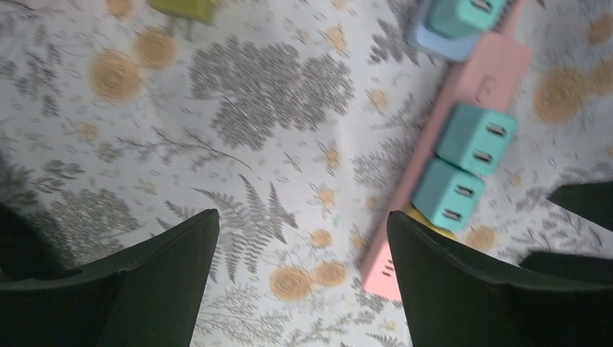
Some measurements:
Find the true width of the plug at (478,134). ~4.2 cm
